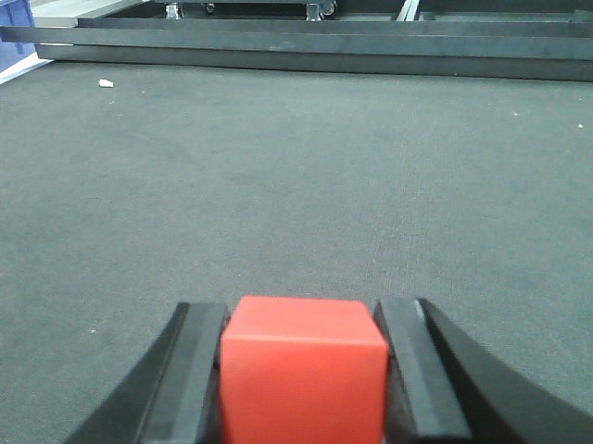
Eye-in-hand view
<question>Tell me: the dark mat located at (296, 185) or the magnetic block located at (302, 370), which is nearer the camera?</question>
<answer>The magnetic block</answer>
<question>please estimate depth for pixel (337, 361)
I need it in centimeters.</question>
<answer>9.7 centimeters</answer>
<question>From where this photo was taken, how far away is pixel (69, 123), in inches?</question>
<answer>32.5 inches</answer>
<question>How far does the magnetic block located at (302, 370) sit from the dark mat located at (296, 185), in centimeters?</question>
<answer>52.0 centimeters</answer>
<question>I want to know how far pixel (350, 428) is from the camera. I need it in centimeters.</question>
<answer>9.9 centimeters</answer>
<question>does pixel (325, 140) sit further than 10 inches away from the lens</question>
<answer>Yes</answer>
